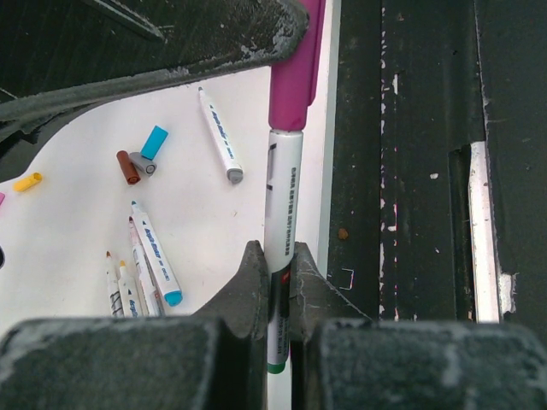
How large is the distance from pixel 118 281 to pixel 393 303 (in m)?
0.223

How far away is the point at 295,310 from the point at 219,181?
22.3 cm

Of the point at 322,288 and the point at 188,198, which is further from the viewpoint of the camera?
the point at 188,198

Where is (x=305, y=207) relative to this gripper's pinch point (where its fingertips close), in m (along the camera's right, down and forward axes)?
(0.019, -0.017, 0.101)

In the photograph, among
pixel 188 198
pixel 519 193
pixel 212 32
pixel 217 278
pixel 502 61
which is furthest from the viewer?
pixel 188 198

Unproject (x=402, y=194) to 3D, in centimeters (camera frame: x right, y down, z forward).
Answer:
(7.7, -0.6, 21.6)

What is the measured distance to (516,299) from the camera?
16.9 centimetres

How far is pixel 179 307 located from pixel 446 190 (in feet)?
0.664

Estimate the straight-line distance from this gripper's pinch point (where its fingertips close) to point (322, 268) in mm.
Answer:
91

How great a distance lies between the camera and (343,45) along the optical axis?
283 millimetres

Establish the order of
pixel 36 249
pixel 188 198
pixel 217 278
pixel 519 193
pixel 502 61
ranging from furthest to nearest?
pixel 36 249 → pixel 188 198 → pixel 217 278 → pixel 502 61 → pixel 519 193

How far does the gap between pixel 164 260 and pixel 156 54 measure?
8.98 inches

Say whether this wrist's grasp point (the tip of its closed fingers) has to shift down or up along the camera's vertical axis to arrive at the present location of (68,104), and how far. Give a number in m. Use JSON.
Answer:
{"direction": "up", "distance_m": 0.043}

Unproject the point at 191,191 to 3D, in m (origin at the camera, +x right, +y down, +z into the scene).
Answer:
(-0.067, -0.011, 0.308)

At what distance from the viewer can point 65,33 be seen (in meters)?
0.087

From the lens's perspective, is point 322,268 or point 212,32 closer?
point 212,32

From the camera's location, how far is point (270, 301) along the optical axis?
0.283ft

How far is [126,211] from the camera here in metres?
0.343

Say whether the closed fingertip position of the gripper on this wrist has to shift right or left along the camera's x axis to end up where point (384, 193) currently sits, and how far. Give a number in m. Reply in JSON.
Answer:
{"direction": "right", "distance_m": 0.064}

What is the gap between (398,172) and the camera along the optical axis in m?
0.221

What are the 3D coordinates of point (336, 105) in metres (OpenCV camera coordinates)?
(0.047, -0.073, 0.270)

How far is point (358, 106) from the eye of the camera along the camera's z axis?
10.38 inches

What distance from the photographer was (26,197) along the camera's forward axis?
44.5 centimetres

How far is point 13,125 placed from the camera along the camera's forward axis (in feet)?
0.325

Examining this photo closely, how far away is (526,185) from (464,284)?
0.194 feet

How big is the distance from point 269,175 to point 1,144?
8.1 cm

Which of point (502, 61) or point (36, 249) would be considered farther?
point (36, 249)
